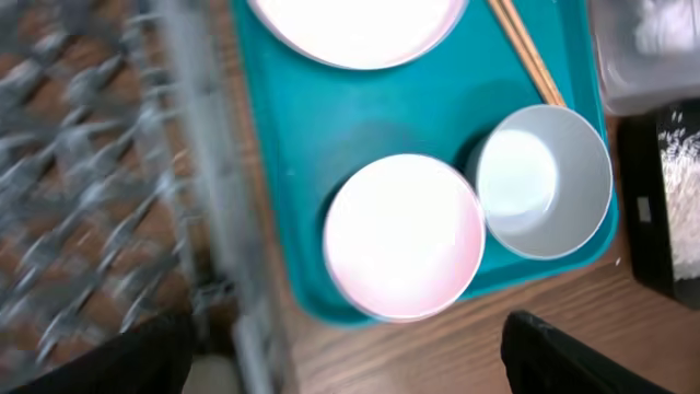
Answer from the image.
Input: Turning the photo upside down by flipping it top to bottom, on which side would the pale bowl at column 544, row 181 appear, left or right?
A) left
B) right
Output: B
Input: If the robot grabbed at the view's centre and missed the pale bowl at column 544, row 181, which way should the next attempt move, right or left?
A) right
B) left
Output: A
